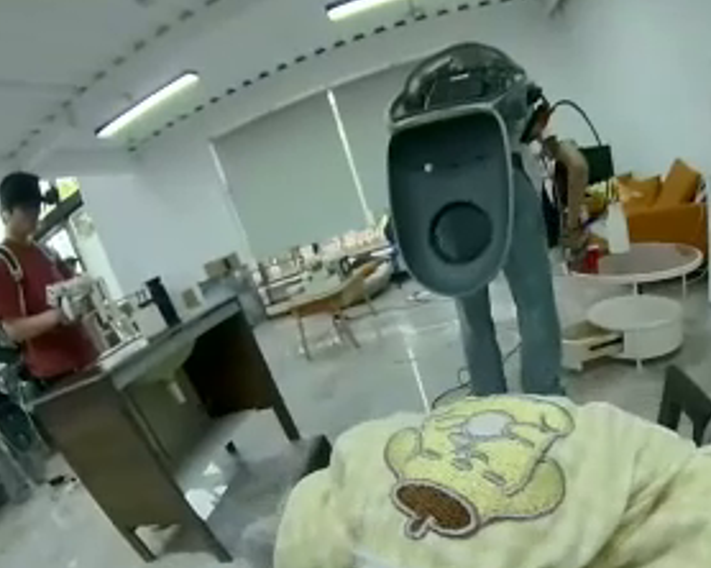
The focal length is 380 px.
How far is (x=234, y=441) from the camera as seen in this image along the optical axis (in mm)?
1987

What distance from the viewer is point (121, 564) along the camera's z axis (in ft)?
4.138

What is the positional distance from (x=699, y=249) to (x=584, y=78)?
2.431 meters

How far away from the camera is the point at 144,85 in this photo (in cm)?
366.7

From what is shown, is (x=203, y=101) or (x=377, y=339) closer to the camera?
(x=377, y=339)

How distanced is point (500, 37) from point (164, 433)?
456.5 cm

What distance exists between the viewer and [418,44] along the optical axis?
13.527 feet

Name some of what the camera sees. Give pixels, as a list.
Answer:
- yellow garment [500, 489]

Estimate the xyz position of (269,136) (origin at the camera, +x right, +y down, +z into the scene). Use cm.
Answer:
(-102.0, -174.2, 472.8)

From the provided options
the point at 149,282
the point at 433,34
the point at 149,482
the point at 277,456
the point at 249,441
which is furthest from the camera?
the point at 433,34

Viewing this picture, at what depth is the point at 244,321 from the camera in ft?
5.549

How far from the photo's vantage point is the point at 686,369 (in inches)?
46.98

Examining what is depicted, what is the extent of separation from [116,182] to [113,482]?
513.2 cm

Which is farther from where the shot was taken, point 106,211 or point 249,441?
point 106,211

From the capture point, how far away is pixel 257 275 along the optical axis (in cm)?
518.2

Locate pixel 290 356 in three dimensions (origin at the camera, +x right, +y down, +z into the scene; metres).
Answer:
(-0.537, 0.572, 3.135)

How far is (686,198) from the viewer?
197.0 centimetres

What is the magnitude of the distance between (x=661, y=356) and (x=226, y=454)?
216.1cm
